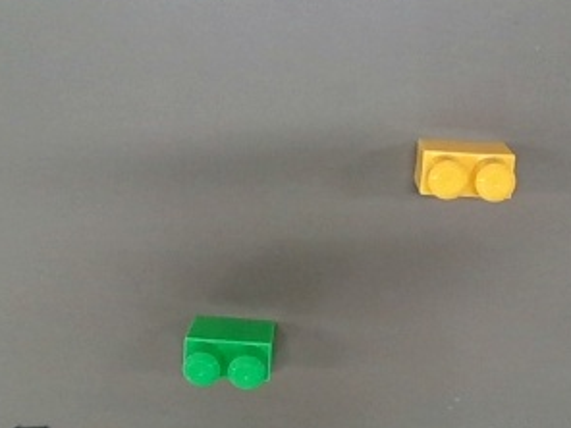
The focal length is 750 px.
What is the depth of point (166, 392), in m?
0.580
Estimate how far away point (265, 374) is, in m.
0.526
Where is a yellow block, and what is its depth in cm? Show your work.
Pixel: (454, 166)
Opposite edges: (415, 168), (514, 172)
Apparent size = √((514 - 415)² + (172 - 168)²) = 99 px
Real size ≈ 6.4 cm
Depth = focal length × real size / apparent size = 750 × 6.4 / 99 = 48.5 cm
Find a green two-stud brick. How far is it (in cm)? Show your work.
Pixel: (226, 347)
Opposite edges: (184, 350), (272, 354)
Apparent size = √((272 - 184)² + (354 - 350)²) = 88 px
Real size ≈ 6.3 cm
Depth = focal length × real size / apparent size = 750 × 6.3 / 88 = 53.7 cm
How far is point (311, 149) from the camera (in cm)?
53.3
